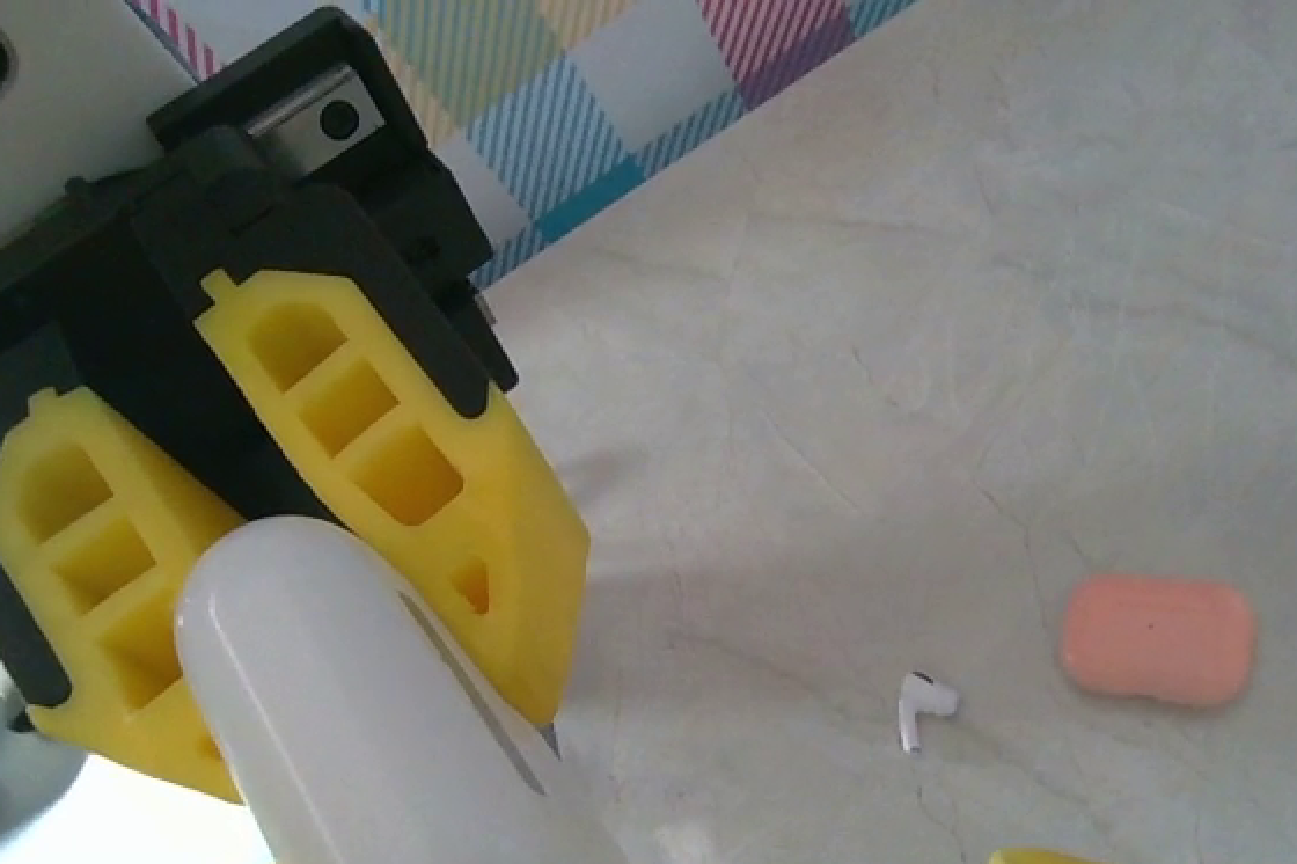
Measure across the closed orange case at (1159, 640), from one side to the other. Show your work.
True size ≈ 4.3 cm
Opposite edges: (1152, 697), (1167, 580)
Size in pixels = √((1167 - 1152)² + (697 - 580)²) = 118 px
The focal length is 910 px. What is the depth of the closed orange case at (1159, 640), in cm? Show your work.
Distance from the camera = focal length · true size / size in pixels = 910 · 4.3 / 118 = 33.2 cm
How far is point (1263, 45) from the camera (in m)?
0.427
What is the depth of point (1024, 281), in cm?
43.2
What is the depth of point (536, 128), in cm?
62.0
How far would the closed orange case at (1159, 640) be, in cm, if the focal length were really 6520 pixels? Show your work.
Distance from the camera = focal length · true size / size in pixels = 6520 · 4.3 / 118 = 237.6 cm
